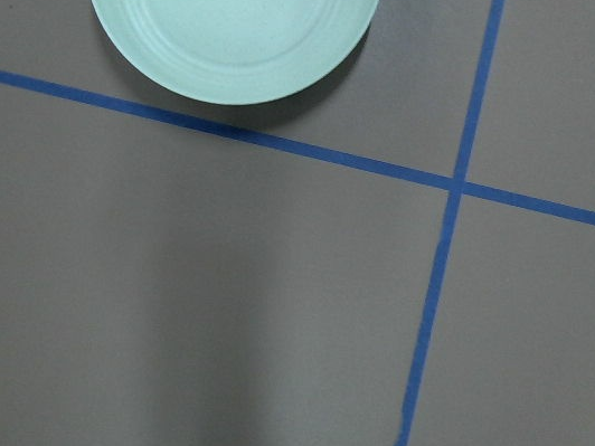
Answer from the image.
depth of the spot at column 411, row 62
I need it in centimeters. 41.5cm
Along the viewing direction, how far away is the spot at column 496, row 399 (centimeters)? 41.1cm
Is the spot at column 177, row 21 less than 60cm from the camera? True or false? true
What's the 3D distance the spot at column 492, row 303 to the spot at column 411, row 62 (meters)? 0.203m
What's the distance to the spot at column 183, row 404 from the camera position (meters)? 0.410m
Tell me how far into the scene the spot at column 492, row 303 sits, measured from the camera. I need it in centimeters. 41.2cm
